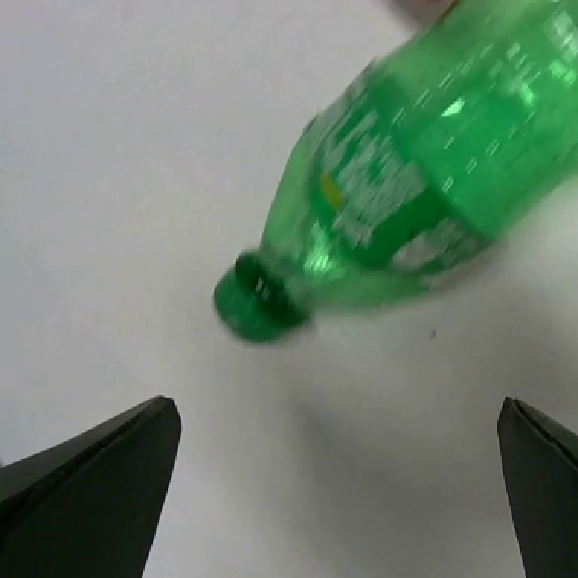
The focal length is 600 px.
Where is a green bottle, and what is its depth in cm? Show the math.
Location: (470, 171)
Opposite edges: (382, 58), (501, 232)
Size in pixels = √((501 - 382)² + (232 - 58)²) = 211 px
True size ≈ 5.7 cm
Depth = focal length · true size / size in pixels = 600 · 5.7 / 211 = 16.2 cm
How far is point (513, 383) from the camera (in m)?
0.212
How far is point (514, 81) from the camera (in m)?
0.145
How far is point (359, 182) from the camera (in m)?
0.158
